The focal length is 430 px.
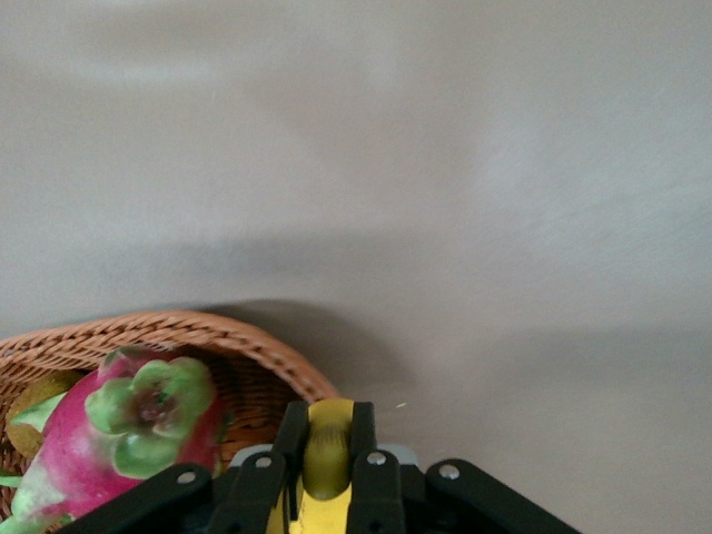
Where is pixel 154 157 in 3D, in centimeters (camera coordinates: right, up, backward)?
(-15.6, 8.5, -32.6)

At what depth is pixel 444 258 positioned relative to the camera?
29.4cm

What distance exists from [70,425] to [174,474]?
159 millimetres

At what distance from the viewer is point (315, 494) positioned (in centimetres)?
13.0

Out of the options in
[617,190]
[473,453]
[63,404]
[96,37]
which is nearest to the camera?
[63,404]

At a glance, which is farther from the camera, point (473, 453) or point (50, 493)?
point (473, 453)

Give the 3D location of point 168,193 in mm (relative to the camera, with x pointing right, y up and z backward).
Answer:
(-145, 58, -326)

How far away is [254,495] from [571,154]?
10.57 inches

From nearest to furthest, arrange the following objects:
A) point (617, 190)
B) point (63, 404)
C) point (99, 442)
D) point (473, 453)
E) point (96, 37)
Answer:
1. point (99, 442)
2. point (63, 404)
3. point (617, 190)
4. point (473, 453)
5. point (96, 37)

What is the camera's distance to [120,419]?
218mm

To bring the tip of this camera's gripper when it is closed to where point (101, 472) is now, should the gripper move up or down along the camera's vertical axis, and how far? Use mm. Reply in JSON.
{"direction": "down", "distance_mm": 44}

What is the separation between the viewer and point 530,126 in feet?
0.908

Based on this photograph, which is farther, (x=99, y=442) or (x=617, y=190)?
(x=617, y=190)

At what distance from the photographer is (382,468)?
0.112m

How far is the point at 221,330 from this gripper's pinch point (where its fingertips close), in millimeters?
121

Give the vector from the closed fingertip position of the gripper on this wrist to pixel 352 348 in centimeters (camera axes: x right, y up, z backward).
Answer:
(0.6, 0.2, -14.8)

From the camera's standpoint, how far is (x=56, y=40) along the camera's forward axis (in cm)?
33.1

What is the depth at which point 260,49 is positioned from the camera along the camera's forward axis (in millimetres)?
303

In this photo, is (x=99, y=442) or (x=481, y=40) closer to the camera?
(x=99, y=442)

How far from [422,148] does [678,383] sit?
0.225 metres

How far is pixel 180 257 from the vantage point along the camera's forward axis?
0.329 meters

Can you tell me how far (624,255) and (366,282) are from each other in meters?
0.169

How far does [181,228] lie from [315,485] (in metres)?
0.250

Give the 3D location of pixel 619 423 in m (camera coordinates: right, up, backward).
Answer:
(0.173, -0.103, -0.283)

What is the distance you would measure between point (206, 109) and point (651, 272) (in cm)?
32.4

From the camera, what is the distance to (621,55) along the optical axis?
26.4 cm

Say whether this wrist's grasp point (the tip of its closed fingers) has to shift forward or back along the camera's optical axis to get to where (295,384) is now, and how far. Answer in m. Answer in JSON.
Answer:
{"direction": "forward", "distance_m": 0.084}
